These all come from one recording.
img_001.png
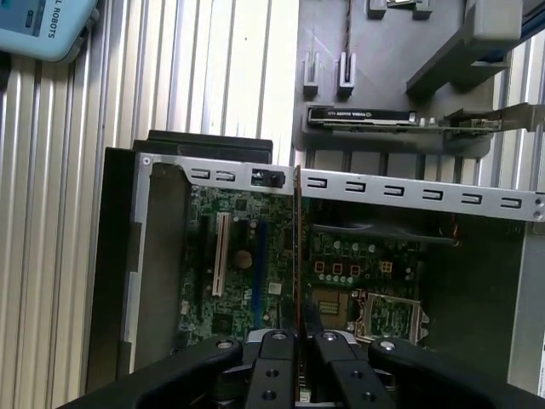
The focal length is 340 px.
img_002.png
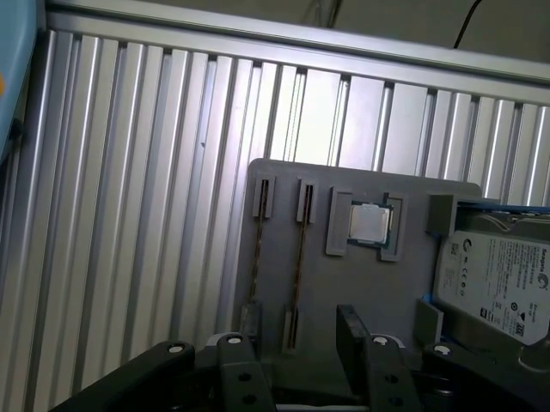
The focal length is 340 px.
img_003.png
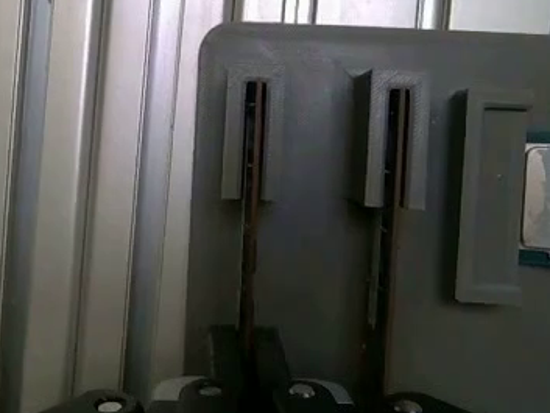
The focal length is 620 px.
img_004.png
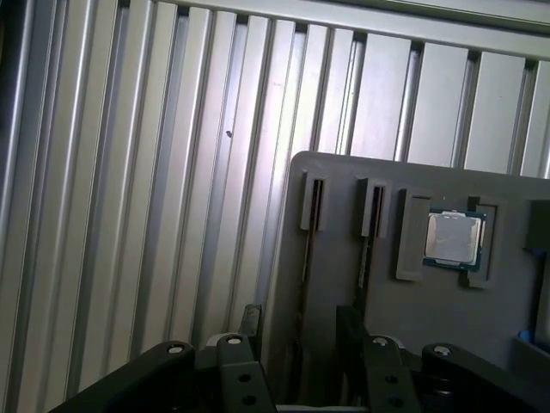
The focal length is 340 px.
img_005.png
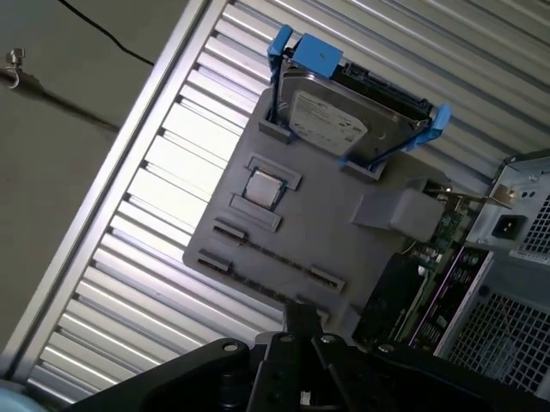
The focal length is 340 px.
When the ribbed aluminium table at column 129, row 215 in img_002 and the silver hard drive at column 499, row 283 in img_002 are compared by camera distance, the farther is the ribbed aluminium table.
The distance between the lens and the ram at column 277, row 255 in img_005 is 35.2 cm.
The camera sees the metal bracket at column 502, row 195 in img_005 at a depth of 23.8 cm.
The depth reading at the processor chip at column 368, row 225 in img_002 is 28.7 cm.
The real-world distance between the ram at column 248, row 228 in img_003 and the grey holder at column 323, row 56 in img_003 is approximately 5.2 cm.
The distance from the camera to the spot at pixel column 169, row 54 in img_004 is 22.5 cm.
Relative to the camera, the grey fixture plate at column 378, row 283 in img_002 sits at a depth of 29.7 cm.
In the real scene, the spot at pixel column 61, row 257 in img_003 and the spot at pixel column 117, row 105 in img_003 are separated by 4.9 cm, point to point.
